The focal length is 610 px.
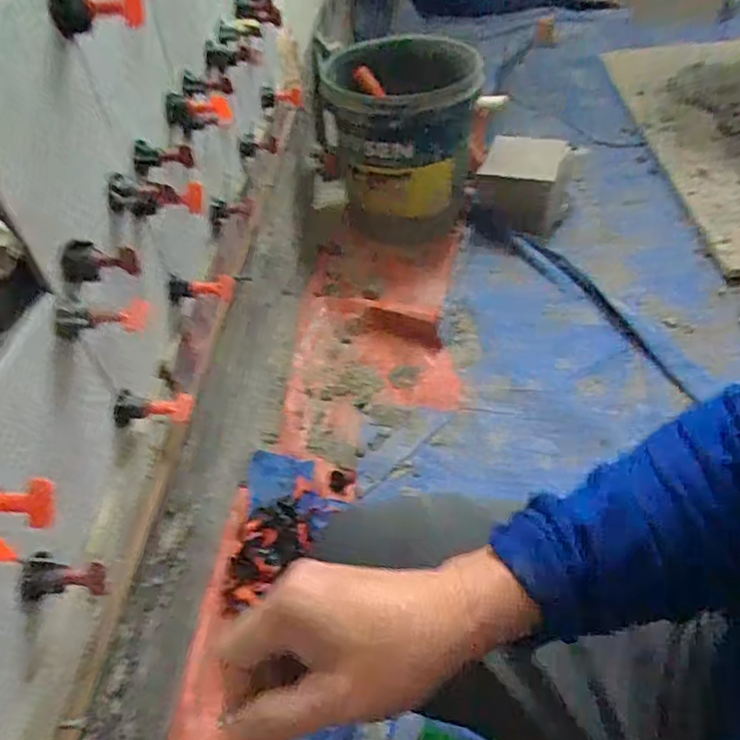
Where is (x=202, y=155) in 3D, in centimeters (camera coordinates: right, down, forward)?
(-18.4, -23.5, 66.9)

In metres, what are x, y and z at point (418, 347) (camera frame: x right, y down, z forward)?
(0.090, -0.042, 1.114)

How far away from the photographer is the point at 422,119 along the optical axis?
113.5cm

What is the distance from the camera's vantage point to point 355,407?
1.032m

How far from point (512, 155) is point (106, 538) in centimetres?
114.7

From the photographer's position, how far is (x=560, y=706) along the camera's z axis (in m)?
0.423

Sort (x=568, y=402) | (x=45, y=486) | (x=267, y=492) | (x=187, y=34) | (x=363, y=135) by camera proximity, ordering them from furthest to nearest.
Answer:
(x=363, y=135) > (x=568, y=402) > (x=267, y=492) > (x=187, y=34) > (x=45, y=486)

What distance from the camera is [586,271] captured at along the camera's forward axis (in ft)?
4.138

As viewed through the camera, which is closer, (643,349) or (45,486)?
(45,486)

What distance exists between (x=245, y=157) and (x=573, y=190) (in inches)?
36.06

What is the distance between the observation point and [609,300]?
3.927ft

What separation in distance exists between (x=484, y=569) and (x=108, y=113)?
44.0 centimetres

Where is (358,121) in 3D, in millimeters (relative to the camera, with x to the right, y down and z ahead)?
(-23, -469, 1152)

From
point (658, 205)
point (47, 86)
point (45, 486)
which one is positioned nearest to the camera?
point (45, 486)

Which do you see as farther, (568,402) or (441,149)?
(441,149)

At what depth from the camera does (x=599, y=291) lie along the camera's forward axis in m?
1.213

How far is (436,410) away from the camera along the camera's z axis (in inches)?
39.79

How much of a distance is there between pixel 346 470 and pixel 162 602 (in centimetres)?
34.5

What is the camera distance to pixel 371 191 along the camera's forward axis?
1266 mm

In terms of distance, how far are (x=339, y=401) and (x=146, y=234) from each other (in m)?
0.546

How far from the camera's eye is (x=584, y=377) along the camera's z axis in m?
1.053

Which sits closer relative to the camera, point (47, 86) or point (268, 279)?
point (47, 86)

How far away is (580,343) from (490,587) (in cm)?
90.6
